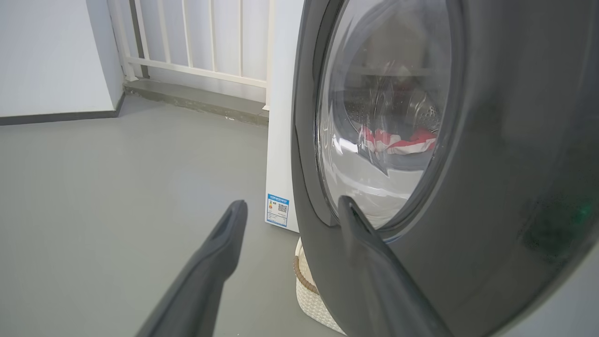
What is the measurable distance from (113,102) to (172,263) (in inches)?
44.44

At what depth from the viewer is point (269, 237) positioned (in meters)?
0.660

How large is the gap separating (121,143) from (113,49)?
658 millimetres

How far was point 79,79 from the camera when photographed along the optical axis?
1105 mm

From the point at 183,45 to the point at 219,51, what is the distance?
224 millimetres

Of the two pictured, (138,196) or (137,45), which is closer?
(138,196)

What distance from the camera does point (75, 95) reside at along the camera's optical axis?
112.8 centimetres

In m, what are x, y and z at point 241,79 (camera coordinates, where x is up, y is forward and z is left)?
(0.436, 1.190, 0.290)

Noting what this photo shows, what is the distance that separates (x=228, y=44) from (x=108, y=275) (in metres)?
1.075

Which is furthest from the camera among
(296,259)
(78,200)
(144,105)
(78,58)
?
(144,105)

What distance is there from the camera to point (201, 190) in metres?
0.796

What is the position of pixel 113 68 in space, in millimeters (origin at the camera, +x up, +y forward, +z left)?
(537, 1250, 1024)

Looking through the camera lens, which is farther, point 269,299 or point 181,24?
point 181,24

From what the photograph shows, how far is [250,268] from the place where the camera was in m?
0.567

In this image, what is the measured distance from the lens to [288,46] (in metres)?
0.424

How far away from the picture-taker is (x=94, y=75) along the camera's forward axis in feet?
3.680

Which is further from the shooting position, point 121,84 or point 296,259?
point 121,84

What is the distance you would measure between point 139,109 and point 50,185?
2.521 ft

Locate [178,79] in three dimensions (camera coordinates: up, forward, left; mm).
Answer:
(513, 1387, 726)

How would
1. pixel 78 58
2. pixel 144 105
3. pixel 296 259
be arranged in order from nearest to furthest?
pixel 296 259, pixel 78 58, pixel 144 105

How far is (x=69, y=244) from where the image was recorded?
1.826 feet

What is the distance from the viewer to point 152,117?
1.297 m

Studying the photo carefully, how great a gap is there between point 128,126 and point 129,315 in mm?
1032
